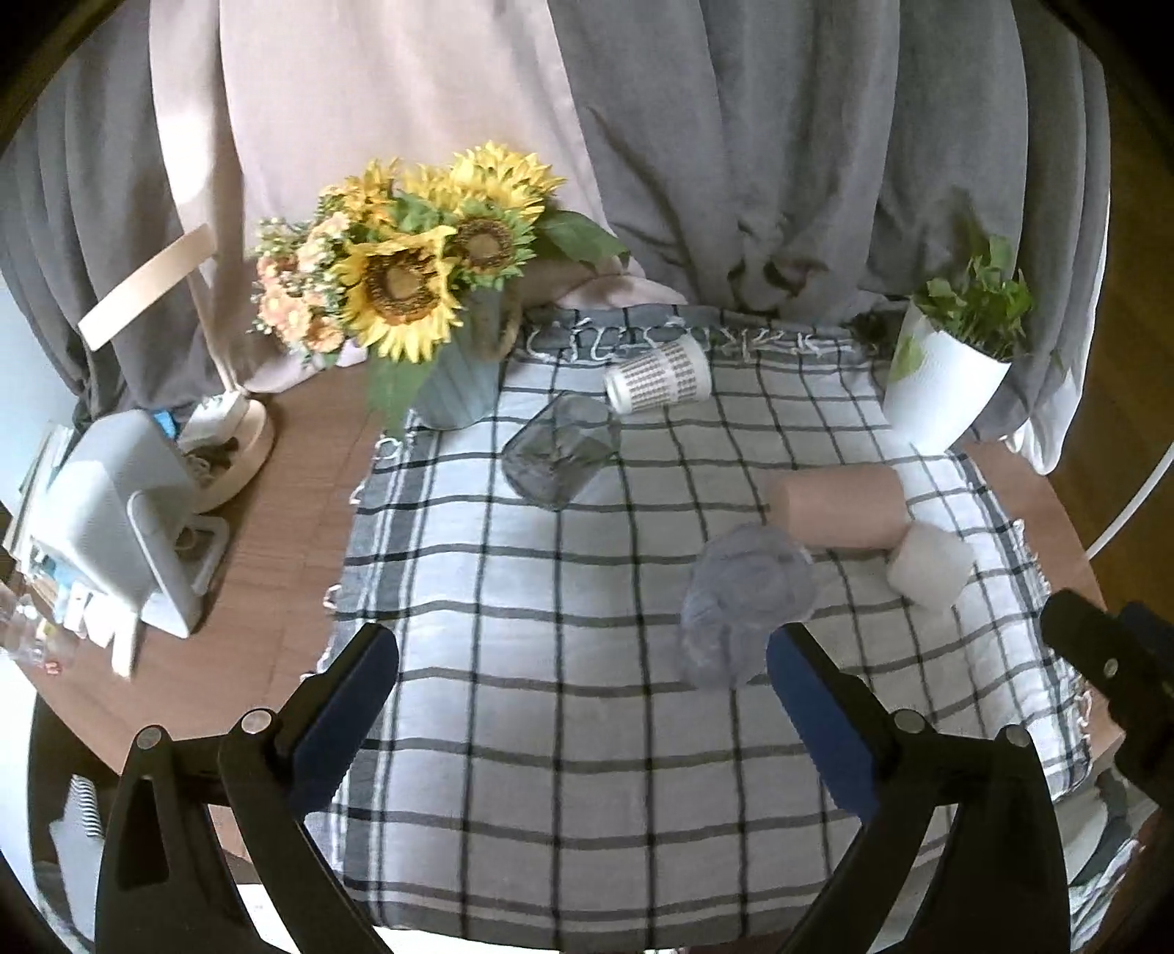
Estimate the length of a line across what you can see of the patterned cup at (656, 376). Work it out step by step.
Actual size ~ 5.8 cm
Opposite edges: (651, 351), (663, 407)
Size in pixels = sqrt((663 - 651)**2 + (407 - 351)**2) = 57 px
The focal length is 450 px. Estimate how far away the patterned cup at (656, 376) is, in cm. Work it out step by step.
Distance from the camera = focal length * actual size / size in pixels = 450 * 5.8 / 57 = 45.8 cm
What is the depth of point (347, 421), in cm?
49.2
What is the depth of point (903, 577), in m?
0.296
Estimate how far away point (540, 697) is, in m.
0.290
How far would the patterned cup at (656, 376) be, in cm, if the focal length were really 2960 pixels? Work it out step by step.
Distance from the camera = focal length * actual size / size in pixels = 2960 * 5.8 / 57 = 301.2 cm
